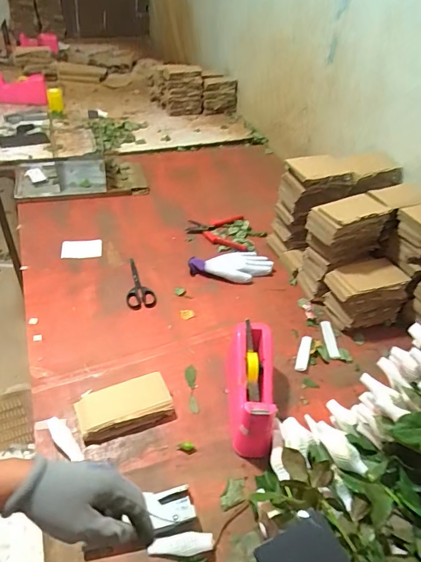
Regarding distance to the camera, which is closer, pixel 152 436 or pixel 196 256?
pixel 152 436

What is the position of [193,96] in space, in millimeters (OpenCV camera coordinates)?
(-71, -764, 1668)

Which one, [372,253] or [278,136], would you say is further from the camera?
[278,136]

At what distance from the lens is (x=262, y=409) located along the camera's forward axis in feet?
1.99

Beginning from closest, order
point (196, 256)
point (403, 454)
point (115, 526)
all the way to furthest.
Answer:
point (115, 526), point (403, 454), point (196, 256)

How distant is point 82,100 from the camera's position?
69.66 inches

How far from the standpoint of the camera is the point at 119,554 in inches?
21.56

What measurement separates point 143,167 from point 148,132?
0.34 metres

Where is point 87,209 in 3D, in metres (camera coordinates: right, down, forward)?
(-0.354, -0.204, 1.151)

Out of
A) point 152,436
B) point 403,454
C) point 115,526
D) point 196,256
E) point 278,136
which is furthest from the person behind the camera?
point 278,136

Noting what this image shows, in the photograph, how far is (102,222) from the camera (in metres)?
1.15

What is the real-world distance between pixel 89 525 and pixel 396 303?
72.9 cm

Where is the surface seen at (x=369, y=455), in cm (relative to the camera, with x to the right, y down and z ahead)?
(23.8, 26.1, 60.1)

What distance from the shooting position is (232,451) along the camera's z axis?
65.7 centimetres

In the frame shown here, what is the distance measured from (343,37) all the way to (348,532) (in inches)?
47.55

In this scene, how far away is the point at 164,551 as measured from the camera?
0.54m

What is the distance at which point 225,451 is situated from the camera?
2.154 ft

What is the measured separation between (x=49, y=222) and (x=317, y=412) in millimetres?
848

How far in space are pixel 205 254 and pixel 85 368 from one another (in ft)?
1.39

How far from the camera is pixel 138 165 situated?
4.271 ft

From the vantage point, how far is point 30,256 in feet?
3.47

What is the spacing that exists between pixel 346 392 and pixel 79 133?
1263 mm

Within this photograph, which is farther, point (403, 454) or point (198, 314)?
point (198, 314)
